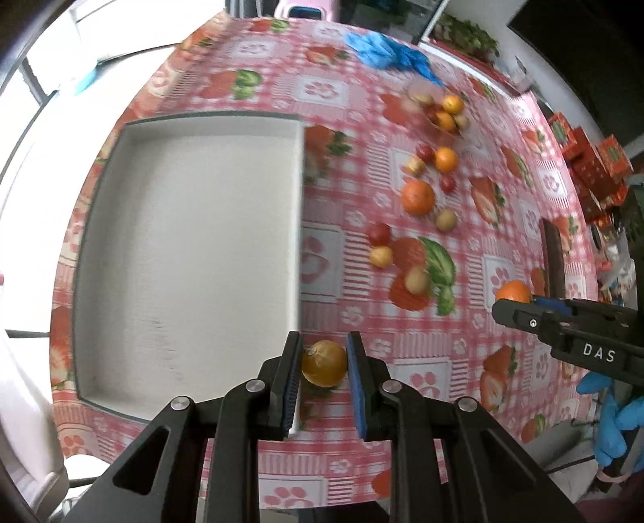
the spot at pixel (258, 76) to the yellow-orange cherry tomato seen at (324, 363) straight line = 38.0 centimeters
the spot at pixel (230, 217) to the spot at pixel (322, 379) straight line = 17.1 centimeters
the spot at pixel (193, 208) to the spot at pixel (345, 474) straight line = 30.5 centimeters
